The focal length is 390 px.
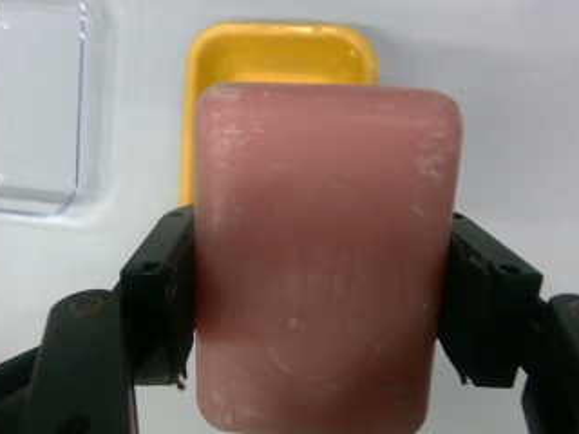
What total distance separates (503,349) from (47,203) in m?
0.260

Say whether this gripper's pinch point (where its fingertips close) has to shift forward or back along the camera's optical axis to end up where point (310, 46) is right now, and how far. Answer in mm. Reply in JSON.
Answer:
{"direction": "forward", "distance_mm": 79}

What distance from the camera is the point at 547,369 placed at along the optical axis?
0.064 m

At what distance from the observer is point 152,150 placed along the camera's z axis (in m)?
0.234

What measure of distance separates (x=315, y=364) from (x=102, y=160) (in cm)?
21.2

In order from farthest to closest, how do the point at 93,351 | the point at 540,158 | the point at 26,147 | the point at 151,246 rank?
the point at 26,147 → the point at 540,158 → the point at 151,246 → the point at 93,351

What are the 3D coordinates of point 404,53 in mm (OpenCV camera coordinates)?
(62, -89, 216)

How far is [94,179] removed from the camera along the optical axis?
0.239 m

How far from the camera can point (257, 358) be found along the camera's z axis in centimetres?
7.6

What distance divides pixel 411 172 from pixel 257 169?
0.027 metres

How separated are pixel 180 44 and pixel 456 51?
154 millimetres

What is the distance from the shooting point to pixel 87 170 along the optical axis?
239mm

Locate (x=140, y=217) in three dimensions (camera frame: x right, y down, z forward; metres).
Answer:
(-0.093, 0.001, 0.240)

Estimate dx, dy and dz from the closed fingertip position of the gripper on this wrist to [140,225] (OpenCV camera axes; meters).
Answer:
(-0.096, -0.001, 0.127)

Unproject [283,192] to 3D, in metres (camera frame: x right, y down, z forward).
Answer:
(-0.001, -0.004, 0.068)

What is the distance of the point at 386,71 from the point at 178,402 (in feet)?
0.785

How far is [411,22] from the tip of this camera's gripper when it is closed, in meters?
0.163

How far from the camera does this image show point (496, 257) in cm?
7.4

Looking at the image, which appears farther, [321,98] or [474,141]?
[474,141]

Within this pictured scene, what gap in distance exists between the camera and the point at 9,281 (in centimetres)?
25.2

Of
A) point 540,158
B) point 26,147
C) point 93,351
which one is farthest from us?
point 26,147

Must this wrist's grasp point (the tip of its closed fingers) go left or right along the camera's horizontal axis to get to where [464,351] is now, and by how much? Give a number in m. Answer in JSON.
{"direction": "right", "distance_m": 0.030}

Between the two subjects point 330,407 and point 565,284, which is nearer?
point 330,407

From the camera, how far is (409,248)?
75 mm

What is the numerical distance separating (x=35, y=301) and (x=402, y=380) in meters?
0.261

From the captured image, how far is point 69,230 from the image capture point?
24.5 cm

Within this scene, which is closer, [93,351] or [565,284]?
[93,351]
